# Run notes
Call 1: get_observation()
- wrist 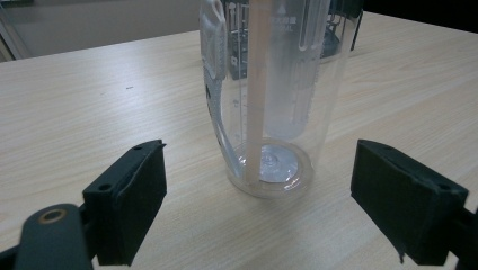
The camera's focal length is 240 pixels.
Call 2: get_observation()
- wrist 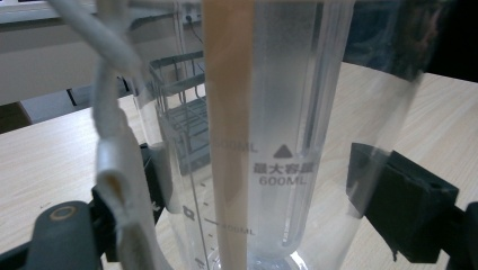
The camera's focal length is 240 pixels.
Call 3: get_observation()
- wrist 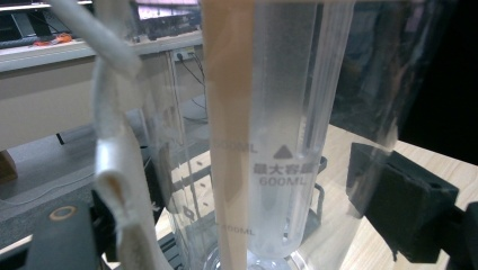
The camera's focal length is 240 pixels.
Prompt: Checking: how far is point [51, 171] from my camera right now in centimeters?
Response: 157.4

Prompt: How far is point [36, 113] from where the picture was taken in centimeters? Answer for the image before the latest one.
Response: 182.8

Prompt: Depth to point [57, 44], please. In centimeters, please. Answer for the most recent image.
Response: 121.7

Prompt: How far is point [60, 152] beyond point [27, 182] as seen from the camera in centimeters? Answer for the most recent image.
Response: 28.5

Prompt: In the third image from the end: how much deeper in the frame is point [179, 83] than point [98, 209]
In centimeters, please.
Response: 27.3

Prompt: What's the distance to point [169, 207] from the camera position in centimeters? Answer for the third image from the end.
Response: 17.6

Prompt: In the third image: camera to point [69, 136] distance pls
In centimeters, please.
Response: 196.6

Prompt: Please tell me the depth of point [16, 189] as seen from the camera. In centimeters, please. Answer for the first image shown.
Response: 19.5

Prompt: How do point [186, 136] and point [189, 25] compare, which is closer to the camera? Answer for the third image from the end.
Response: point [186, 136]

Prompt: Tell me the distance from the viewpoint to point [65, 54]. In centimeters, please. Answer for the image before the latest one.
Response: 131.4

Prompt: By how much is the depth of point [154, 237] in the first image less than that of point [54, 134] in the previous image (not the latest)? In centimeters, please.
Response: 19.2

